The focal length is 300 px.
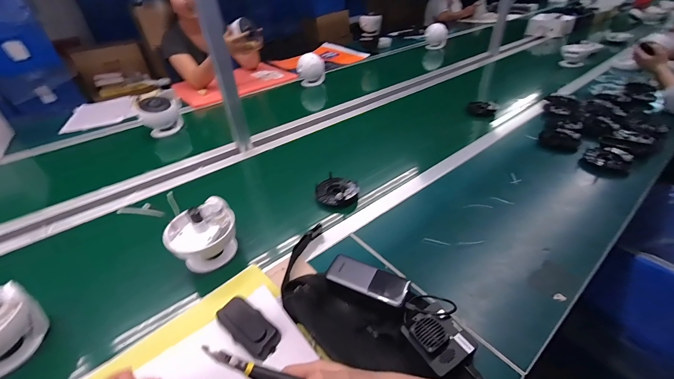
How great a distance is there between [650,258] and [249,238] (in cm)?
113.8

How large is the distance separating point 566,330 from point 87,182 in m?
1.97

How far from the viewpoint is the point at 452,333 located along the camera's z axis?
408mm

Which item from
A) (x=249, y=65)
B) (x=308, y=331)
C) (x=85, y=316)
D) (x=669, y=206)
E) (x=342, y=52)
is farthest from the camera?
(x=342, y=52)

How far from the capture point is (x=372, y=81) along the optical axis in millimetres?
1931

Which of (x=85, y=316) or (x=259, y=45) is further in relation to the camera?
(x=259, y=45)

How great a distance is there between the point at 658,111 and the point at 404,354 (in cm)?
130.2

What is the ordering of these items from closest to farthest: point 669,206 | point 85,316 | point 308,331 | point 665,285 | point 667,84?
point 308,331
point 85,316
point 665,285
point 669,206
point 667,84

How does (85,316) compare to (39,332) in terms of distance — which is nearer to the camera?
(39,332)

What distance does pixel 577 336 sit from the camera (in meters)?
0.91

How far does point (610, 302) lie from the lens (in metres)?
0.82

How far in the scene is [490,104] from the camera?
41.88 inches

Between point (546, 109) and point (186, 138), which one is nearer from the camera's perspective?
point (546, 109)

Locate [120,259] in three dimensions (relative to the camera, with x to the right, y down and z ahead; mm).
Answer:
(-455, 147, 626)

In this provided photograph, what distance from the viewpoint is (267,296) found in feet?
1.59

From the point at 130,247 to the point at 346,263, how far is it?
1.588 feet

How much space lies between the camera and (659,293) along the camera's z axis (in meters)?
0.75

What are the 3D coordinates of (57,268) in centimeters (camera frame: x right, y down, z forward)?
(-51.6, 14.6, 55.0)

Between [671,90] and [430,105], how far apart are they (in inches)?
41.22

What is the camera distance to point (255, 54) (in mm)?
1532

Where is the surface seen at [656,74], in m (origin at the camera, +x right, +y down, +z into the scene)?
(1.230, -0.444, 1.146)

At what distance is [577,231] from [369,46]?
5.076 feet

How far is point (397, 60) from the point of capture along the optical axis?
1.84 m
